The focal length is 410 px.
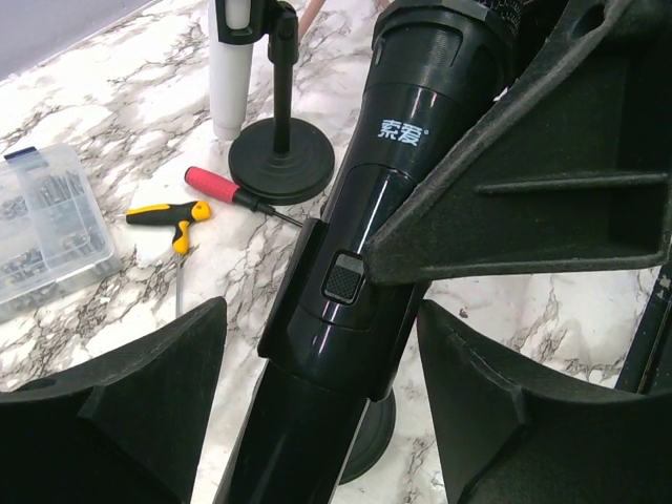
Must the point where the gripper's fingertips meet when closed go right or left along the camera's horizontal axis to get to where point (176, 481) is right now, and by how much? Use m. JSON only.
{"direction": "left", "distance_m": 0.034}

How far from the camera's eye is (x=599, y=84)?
0.106 metres

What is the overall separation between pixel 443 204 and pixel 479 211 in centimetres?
1.0

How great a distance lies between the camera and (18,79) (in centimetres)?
47.9

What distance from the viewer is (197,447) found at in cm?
11.9

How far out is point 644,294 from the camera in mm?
401

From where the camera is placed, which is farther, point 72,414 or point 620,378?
point 620,378

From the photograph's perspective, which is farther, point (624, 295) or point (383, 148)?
point (624, 295)

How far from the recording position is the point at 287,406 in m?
0.121

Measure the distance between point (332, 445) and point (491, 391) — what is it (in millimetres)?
63

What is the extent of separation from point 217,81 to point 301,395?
0.287 metres

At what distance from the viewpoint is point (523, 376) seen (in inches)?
3.15

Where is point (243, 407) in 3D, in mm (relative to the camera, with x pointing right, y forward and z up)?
(-77, 325, -120)

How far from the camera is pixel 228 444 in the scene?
312mm

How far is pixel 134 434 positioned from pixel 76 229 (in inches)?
12.68

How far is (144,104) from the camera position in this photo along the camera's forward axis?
47.3cm

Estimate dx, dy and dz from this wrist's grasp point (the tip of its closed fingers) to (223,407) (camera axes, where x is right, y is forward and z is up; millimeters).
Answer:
(-85, 175, -100)

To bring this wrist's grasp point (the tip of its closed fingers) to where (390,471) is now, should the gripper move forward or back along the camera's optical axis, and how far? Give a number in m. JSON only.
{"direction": "forward", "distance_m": 0.162}

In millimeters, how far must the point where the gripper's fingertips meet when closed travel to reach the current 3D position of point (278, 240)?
258

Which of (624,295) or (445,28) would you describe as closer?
(445,28)

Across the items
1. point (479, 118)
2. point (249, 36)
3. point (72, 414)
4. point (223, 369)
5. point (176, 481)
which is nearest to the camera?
point (72, 414)

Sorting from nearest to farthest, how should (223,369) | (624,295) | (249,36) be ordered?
1. (249,36)
2. (223,369)
3. (624,295)

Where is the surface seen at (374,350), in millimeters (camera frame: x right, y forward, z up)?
(10, 122, -27)

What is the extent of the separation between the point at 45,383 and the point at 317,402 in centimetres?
6.8

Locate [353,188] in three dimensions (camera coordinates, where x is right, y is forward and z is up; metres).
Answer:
(0.004, 0.125, 0.021)

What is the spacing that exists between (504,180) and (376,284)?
4.4 centimetres

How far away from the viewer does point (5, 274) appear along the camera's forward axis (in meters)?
0.323
